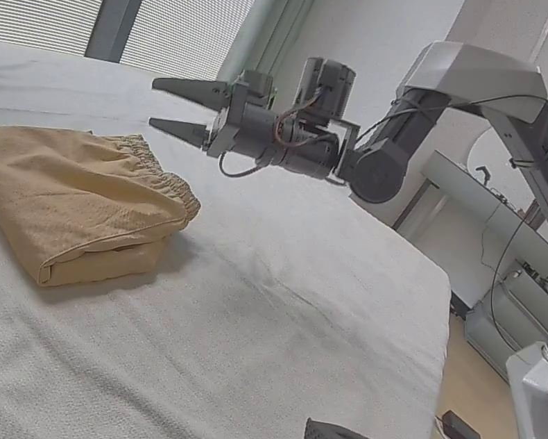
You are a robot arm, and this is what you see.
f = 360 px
Say the depth of the point at column 250, row 64.
(A) 3.0 ft (B) 6.4 ft
Answer: (B) 6.4 ft
The point at column 281, row 394 — depth?
(A) 8.9 ft (B) 2.2 ft (C) 4.4 ft (D) 1.1 ft
Answer: (D) 1.1 ft
i need the depth for the point at column 382, row 92
(A) 12.8 ft (B) 24.3 ft (C) 3.6 ft (D) 6.8 ft
Answer: (D) 6.8 ft
Tell me if the point at column 444, row 239 is nearer to the camera than 4 ft.
(A) Yes (B) No
Answer: (B) No
camera to the point at column 145, row 410 distance pls
(A) 0.5 ft (B) 0.7 ft
Answer: (B) 0.7 ft
Is distance camera to the point at column 3, row 107 smaller than 1 ft?
(A) No (B) Yes
Answer: (A) No
In three-dimensional space, how far apart are the point at column 444, row 239 and the point at column 90, row 35?
(A) 5.2 ft (B) 14.3 ft (C) 3.2 ft (D) 8.7 ft
Answer: (D) 8.7 ft
How far off is the point at column 90, row 35 from whoever took this picture?
(A) 18.3 ft (B) 2.1 ft (C) 4.3 ft (D) 8.9 ft
Answer: (C) 4.3 ft
